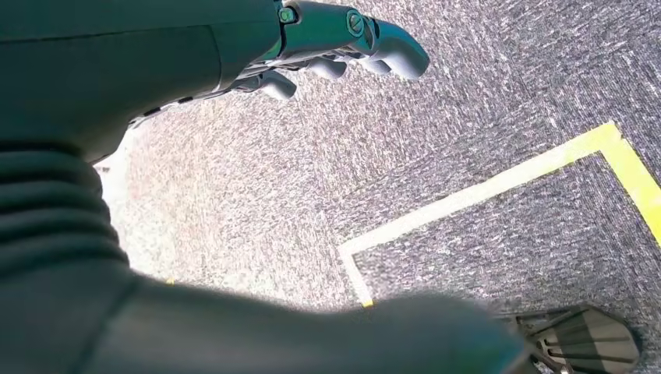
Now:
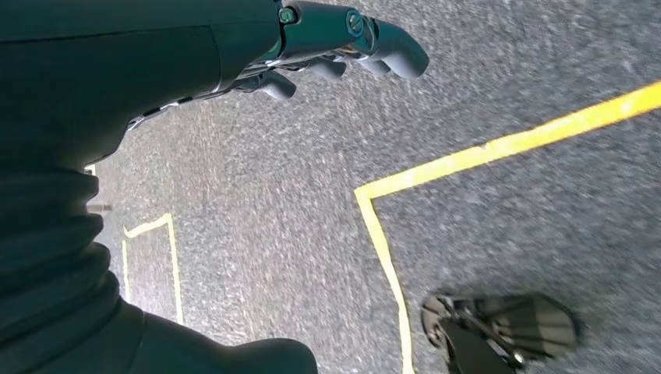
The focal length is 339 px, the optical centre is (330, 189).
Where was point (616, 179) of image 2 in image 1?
[562, 223]
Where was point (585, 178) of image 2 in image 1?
[535, 223]
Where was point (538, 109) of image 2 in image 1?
[487, 163]
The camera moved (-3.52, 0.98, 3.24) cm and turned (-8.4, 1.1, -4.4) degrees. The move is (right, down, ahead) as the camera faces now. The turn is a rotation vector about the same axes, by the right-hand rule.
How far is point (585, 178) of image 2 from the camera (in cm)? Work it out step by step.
Match in image 1: (535, 223)
Lens distortion: small
Without the rotation = (535, 223) rotated by (8.4, -1.1, 4.4) degrees = (524, 188)
Shift in x = 524 - 585 = -61 px
Pixels from centre = 524 - 330 = 194 px
Depth = (focal length * move right - pixels from centre * move ahead) / shift = (339 * (-3.52) - 194 * 3.24) / (-61) = (-1193.28 - 628.56) / (-61) = -1821.84 / (-61) = 29.9 cm
